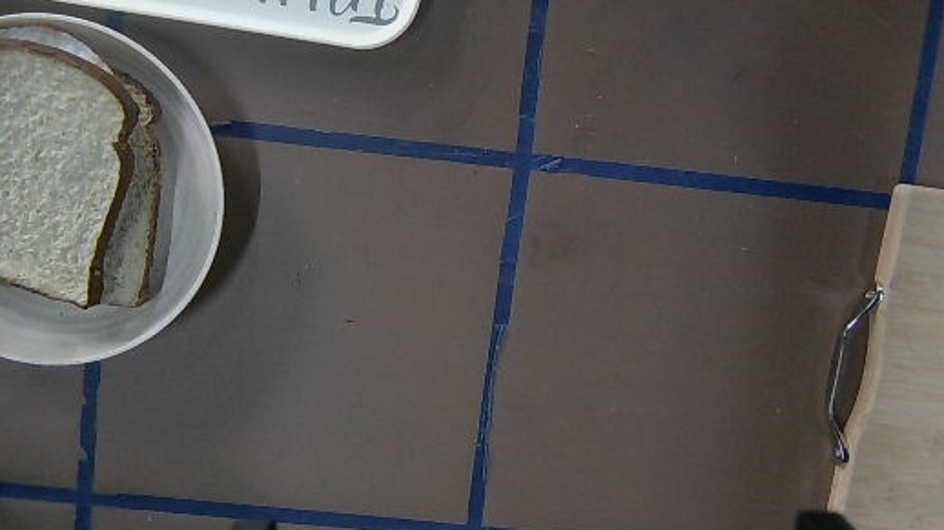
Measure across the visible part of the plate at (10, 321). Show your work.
True span ≈ 20.0 cm
Edge pixels: (52, 15), (52, 363)
Span in pixels = 363 - 15 = 348 px
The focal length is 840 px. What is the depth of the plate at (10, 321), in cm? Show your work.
Distance from the camera = focal length · true span / span in pixels = 840 · 20.0 / 348 = 48.3 cm
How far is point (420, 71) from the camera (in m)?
0.498
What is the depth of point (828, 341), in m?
0.530
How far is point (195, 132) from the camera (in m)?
0.480
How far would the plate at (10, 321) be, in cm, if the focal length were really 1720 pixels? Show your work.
Distance from the camera = focal length · true span / span in pixels = 1720 · 20.0 / 348 = 98.9 cm
